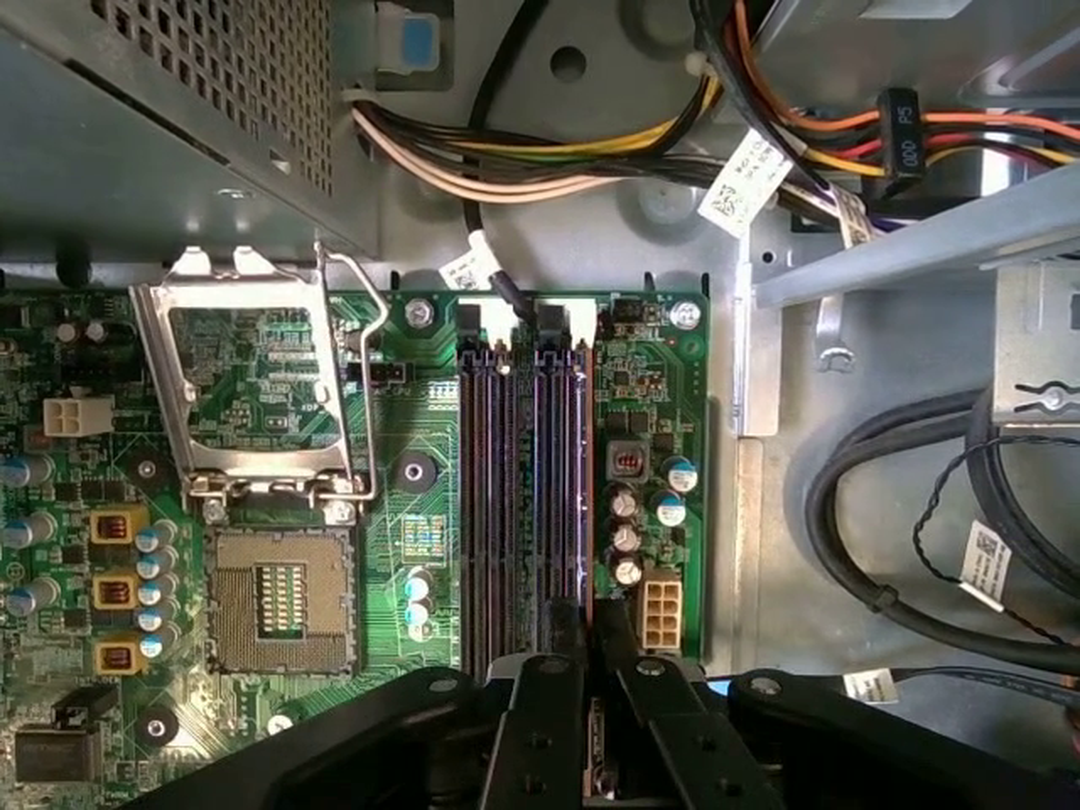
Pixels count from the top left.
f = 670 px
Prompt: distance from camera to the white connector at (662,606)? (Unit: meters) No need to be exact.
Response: 0.18 meters

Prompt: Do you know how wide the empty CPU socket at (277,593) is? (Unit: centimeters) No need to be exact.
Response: 4 centimeters

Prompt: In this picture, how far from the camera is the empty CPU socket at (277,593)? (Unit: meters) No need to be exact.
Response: 0.19 meters

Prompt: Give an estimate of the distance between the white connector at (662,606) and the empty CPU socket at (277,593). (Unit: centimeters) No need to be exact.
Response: 11 centimeters

